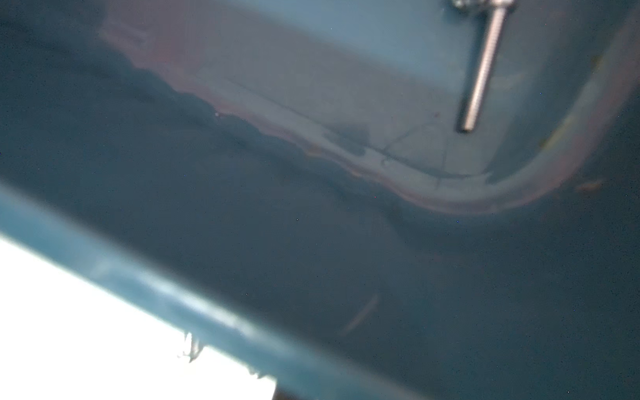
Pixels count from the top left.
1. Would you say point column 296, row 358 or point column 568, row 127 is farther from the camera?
Point column 568, row 127.
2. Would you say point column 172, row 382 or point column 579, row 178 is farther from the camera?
Point column 172, row 382.
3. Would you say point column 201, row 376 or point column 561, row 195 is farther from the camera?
Point column 201, row 376.
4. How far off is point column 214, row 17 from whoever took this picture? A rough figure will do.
8cm.
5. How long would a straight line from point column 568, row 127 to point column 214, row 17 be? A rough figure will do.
11cm.
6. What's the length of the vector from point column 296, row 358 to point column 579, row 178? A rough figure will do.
9cm.
